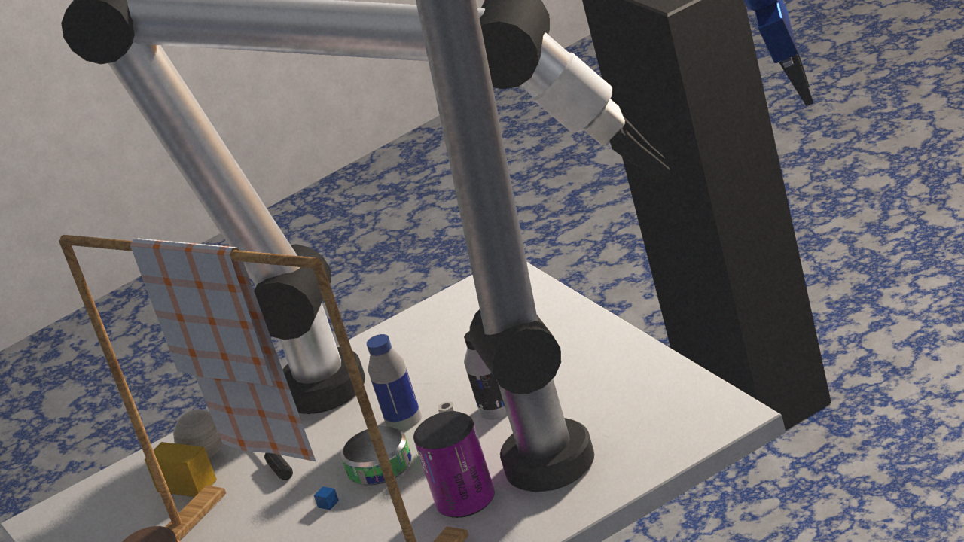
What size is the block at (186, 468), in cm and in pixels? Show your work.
Physical size ~ 7.1 cm
Edge pixels: (176, 443), (196, 493)
Size in the image = sqrt((196 - 176)**2 + (493 - 443)**2) = 54 px
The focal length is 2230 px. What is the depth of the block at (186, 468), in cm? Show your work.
Distance from the camera = focal length * physical size / size in the image = 2230 * 7.1 / 54 = 293.2 cm
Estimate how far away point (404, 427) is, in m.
2.868
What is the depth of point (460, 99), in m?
2.448
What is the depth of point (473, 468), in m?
2.642
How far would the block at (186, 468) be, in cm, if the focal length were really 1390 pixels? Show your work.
Distance from the camera = focal length * physical size / size in the image = 1390 * 7.1 / 54 = 182.8 cm
